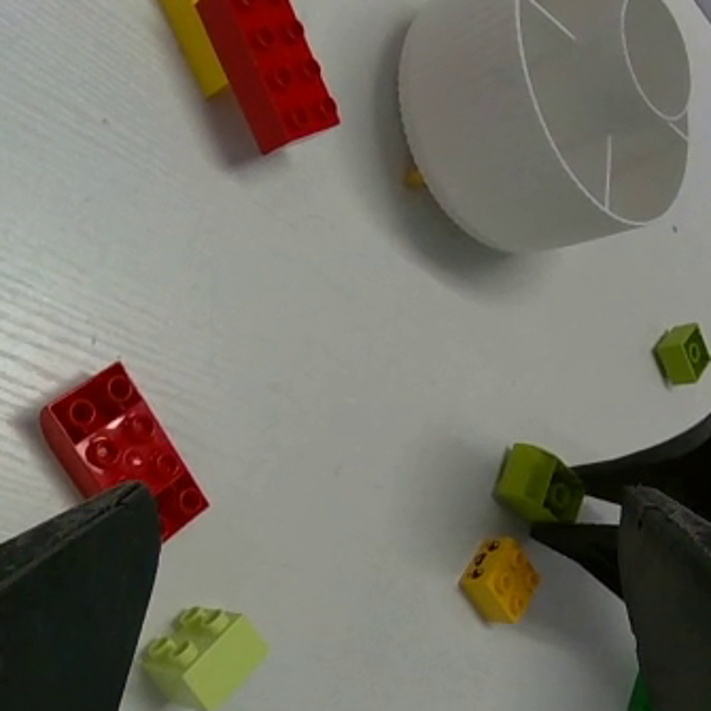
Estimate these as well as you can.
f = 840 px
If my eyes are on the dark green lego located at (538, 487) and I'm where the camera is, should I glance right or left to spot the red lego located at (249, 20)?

left

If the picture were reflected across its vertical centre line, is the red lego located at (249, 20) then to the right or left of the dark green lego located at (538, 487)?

right

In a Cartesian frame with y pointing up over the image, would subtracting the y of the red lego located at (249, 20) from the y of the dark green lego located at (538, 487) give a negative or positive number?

negative

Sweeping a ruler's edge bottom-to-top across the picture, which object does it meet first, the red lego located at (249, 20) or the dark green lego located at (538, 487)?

the dark green lego

